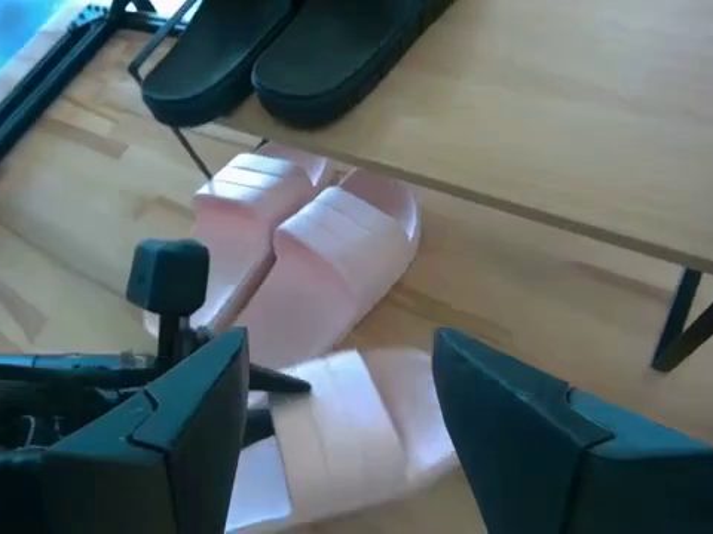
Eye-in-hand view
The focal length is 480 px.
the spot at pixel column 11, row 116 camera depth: 66.9 cm
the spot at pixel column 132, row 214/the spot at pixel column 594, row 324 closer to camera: the spot at pixel column 594, row 324
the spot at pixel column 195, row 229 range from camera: 48.0 cm
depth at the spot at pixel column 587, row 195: 26.2 cm
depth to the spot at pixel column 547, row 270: 40.3 cm
